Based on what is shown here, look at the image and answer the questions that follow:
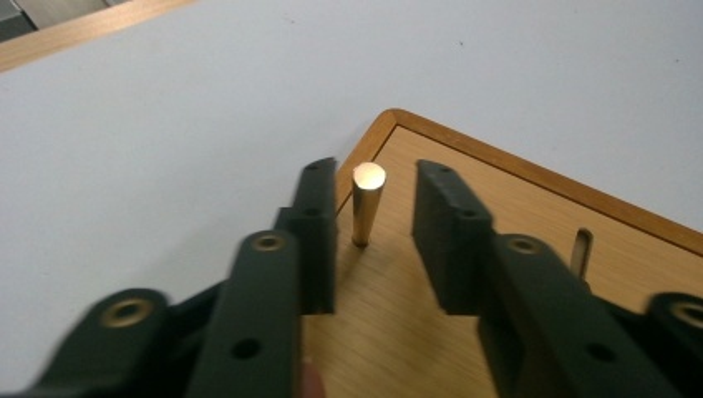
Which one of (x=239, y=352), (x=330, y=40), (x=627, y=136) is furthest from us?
(x=330, y=40)

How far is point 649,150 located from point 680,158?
1.4 centimetres

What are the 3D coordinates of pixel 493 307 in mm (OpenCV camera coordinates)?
(30, 23, 75)

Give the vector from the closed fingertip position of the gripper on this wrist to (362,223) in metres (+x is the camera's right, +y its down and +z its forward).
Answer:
(-0.001, 0.012, 0.006)

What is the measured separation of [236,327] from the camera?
0.06 m

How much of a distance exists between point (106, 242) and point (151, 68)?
10.1 cm

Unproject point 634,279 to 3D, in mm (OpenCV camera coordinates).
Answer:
(101, 29, 128)

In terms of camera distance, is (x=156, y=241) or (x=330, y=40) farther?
(x=330, y=40)

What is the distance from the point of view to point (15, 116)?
16.6cm

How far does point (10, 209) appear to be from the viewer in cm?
14.1

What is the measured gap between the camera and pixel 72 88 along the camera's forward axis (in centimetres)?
17.8

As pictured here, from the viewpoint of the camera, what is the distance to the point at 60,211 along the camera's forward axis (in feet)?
0.47

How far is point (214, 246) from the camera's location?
137 millimetres

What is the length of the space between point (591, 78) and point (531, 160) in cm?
7.7

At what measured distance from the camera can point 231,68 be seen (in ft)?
0.63

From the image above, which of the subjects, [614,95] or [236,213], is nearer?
[236,213]

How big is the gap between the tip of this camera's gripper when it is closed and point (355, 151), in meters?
0.06

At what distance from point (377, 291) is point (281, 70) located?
0.13m

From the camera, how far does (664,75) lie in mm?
202

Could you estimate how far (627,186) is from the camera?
0.530 ft

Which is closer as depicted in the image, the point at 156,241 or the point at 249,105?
the point at 156,241

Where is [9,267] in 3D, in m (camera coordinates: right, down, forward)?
(-0.124, 0.025, 0.129)

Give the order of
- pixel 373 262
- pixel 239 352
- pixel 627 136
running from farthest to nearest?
1. pixel 627 136
2. pixel 373 262
3. pixel 239 352

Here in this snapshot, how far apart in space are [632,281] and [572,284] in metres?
0.09

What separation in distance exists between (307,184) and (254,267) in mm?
33

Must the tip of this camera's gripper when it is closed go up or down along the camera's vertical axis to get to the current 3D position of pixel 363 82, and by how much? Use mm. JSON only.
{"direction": "up", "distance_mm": 57}

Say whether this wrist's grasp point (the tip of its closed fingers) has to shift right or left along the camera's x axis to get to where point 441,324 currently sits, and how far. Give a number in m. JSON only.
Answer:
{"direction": "right", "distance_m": 0.026}
